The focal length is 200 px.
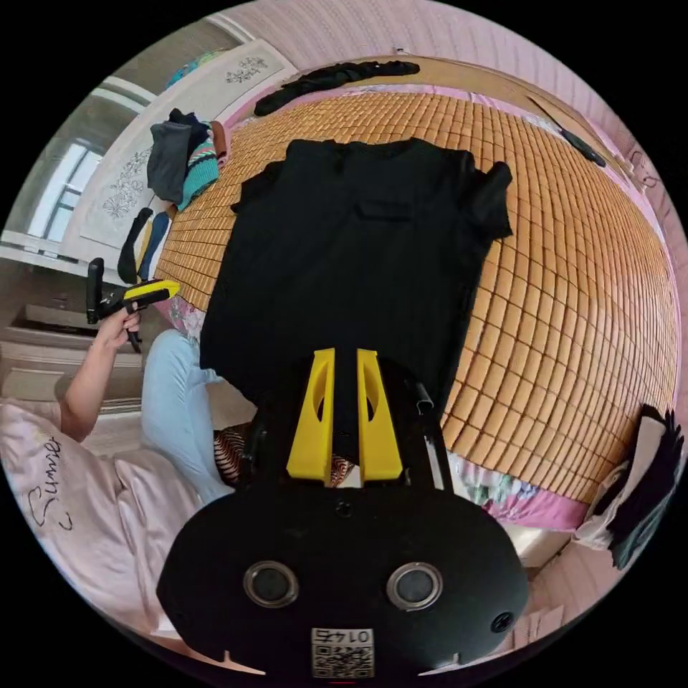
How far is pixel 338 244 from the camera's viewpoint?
0.27m

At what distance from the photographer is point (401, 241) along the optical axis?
9.67 inches

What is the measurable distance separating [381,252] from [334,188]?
0.17 m

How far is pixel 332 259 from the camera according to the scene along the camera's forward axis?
27.5 centimetres

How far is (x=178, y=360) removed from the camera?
1.346ft

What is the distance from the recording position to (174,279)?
1.502ft

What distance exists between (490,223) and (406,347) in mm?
217

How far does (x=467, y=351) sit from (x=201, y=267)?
22.68 inches

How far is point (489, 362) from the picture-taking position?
20.5cm

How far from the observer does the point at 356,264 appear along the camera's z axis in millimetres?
263

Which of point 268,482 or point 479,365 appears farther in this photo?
point 479,365

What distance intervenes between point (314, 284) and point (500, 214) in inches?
11.64

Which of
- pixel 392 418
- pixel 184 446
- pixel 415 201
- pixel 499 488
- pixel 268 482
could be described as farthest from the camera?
pixel 184 446

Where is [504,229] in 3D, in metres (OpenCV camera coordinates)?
(0.223, -0.166, 0.198)

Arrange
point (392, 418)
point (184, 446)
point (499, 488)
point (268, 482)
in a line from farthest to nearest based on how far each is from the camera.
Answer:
1. point (184, 446)
2. point (499, 488)
3. point (392, 418)
4. point (268, 482)

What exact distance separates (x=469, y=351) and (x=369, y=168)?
344 millimetres

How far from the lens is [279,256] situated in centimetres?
30.6

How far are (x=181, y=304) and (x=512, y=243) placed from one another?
0.71m

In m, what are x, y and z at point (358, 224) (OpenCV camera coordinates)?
(0.021, -0.186, 0.268)

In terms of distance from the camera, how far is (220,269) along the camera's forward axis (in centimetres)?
36.2

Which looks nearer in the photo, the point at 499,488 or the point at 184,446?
the point at 499,488

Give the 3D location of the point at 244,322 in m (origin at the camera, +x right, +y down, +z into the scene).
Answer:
(-0.176, -0.047, 0.325)
